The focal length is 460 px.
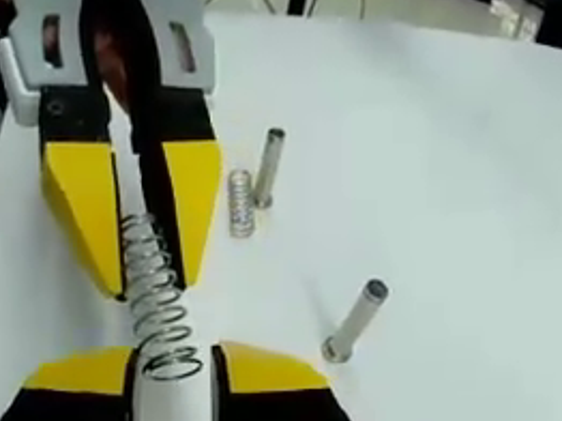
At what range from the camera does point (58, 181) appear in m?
0.119

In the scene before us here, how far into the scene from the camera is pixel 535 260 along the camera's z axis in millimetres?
331

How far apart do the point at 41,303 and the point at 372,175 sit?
26.2 cm

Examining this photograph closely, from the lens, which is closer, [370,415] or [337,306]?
[370,415]

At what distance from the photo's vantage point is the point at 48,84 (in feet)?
0.418

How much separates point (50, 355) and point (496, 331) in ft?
0.872

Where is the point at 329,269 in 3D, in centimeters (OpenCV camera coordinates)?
(3.1, 3.7, 28.3)

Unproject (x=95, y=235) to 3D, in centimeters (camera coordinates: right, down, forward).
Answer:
(-5.2, 0.8, 12.0)

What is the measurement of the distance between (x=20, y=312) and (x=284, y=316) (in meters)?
0.143

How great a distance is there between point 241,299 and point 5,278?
0.440 ft

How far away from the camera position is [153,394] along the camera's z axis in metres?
0.199

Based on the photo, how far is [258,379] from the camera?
9.4 centimetres

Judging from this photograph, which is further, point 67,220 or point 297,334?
point 297,334

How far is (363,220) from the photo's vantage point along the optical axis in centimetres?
32.4

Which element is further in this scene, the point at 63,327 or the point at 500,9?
the point at 500,9

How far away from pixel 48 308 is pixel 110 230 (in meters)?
0.126

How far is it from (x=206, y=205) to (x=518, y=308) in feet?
0.842

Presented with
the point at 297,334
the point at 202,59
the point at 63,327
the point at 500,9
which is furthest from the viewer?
the point at 500,9

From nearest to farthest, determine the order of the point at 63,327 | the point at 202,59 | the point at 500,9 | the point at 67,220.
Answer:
the point at 67,220
the point at 202,59
the point at 63,327
the point at 500,9

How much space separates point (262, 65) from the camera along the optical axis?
47.4cm

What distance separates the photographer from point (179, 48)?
0.527 feet

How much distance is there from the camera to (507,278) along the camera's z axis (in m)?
0.309

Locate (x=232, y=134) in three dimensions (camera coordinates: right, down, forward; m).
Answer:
(-0.039, -0.063, 0.369)
